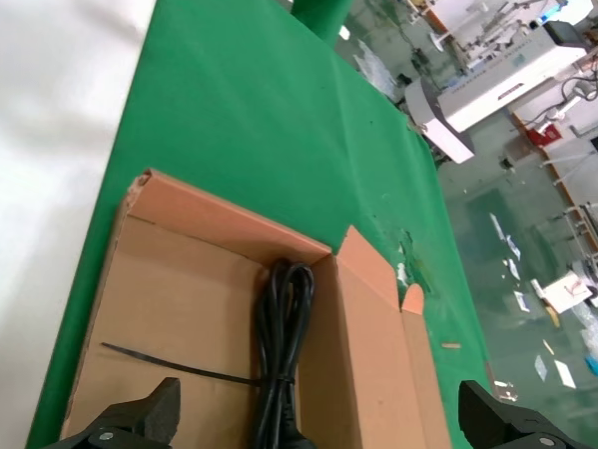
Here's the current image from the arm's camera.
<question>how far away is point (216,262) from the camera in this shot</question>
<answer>Its depth is about 32 cm.</answer>
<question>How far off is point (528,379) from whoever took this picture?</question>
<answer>The depth is 260 cm.</answer>
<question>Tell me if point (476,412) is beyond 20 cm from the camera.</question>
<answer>Nope</answer>
